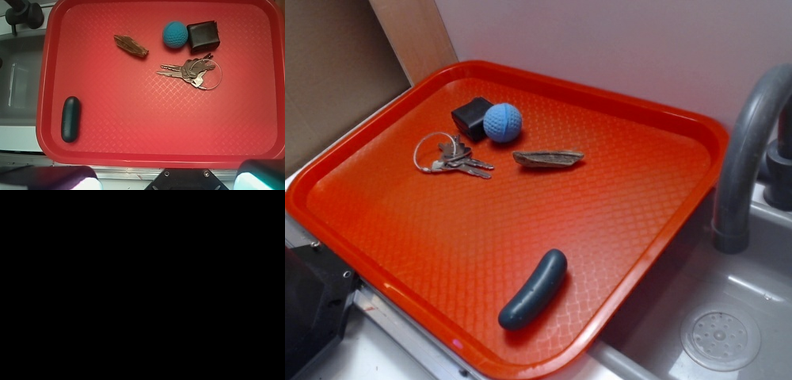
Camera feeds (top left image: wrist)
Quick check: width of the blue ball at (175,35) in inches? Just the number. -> 1.6
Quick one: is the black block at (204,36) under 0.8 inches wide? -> No
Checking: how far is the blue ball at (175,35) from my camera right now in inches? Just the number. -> 10.6
